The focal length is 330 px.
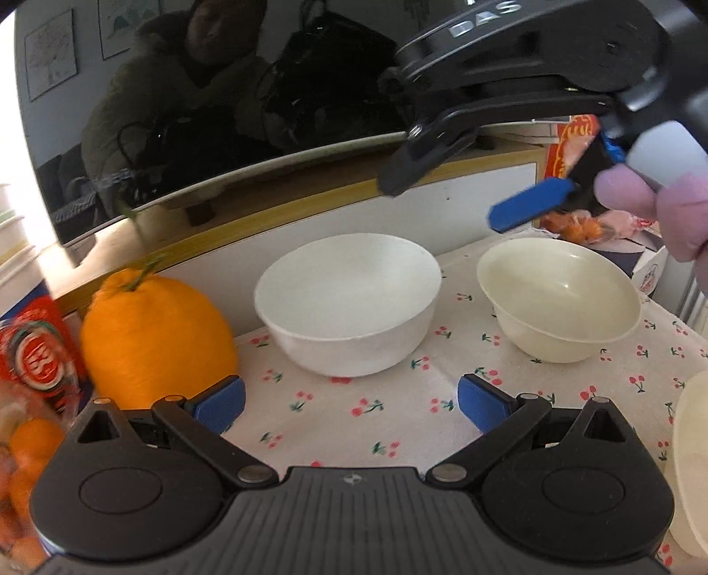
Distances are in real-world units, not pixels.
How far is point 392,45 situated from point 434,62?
0.159 meters

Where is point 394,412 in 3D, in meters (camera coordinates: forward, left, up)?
(0.174, -0.023, -0.061)

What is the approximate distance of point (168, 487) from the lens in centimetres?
4.9

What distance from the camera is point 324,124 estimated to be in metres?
0.203

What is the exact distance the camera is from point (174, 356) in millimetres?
166

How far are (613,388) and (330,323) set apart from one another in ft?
0.666

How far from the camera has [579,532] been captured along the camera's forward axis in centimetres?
3.5

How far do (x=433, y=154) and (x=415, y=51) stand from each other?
4.7cm

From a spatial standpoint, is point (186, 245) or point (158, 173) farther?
point (186, 245)

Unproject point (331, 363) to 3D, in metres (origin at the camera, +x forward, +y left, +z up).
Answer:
(0.186, 0.013, -0.035)

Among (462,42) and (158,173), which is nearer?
(462,42)

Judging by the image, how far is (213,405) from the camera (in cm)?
10.3

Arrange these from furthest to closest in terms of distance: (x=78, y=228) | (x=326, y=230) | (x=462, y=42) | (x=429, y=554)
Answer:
(x=326, y=230) → (x=78, y=228) → (x=462, y=42) → (x=429, y=554)

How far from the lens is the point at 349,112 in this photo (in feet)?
0.677

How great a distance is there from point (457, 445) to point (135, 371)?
181 mm

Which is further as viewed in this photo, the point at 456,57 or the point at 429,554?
the point at 456,57

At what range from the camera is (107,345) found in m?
0.151

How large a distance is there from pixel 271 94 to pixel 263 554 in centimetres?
22.5

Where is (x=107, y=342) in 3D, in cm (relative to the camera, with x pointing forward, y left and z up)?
(15.1, 14.3, -2.3)

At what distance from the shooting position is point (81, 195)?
0.476 feet

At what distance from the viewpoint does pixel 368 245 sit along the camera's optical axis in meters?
0.250

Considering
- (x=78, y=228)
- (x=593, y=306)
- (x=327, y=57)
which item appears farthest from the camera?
(x=593, y=306)

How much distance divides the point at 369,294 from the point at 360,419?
4.31 inches
